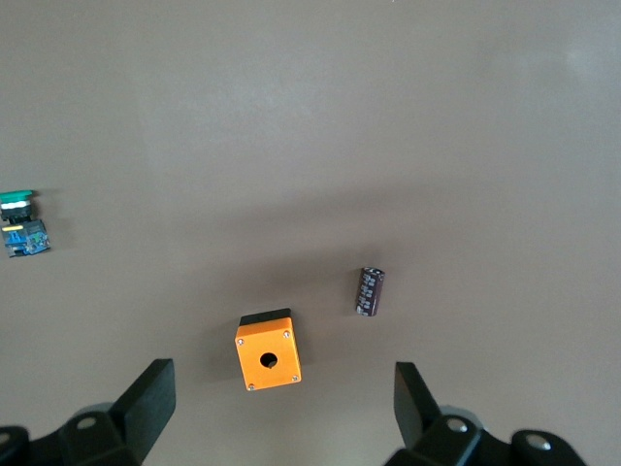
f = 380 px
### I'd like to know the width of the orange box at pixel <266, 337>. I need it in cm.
7.4 cm.

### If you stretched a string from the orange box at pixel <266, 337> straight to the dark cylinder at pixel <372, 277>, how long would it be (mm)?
158 mm.

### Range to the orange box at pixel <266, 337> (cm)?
47.1 cm.

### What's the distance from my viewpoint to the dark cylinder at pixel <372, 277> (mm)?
502 mm.

